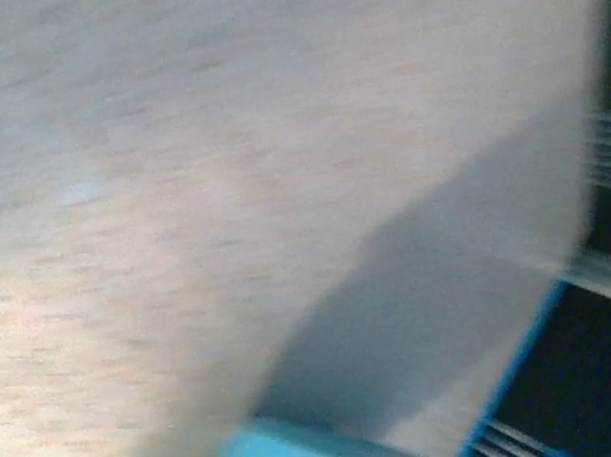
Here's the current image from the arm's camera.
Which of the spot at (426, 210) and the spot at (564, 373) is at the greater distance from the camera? The spot at (564, 373).
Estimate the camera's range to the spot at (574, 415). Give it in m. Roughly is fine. 0.77 metres.
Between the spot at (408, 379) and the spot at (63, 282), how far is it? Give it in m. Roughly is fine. 0.35 metres.
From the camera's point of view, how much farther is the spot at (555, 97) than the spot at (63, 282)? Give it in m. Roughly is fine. 0.35 metres.
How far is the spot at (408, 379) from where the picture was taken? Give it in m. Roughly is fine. 0.50 metres.
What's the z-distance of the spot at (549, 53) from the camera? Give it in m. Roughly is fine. 0.50 metres.
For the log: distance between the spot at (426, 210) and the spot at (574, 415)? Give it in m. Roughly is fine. 0.51 metres.
